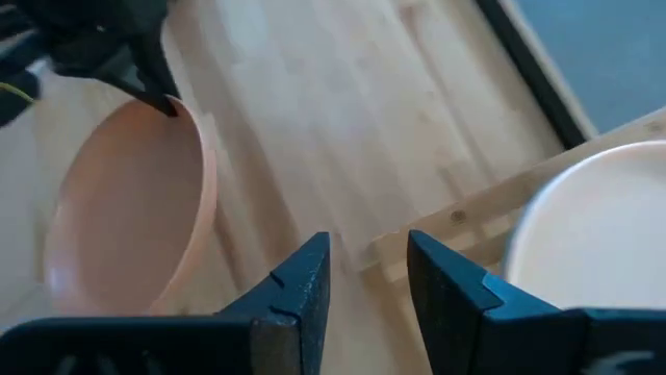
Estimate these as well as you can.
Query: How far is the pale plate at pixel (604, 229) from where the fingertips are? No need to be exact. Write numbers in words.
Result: one hundred sixty-three millimetres
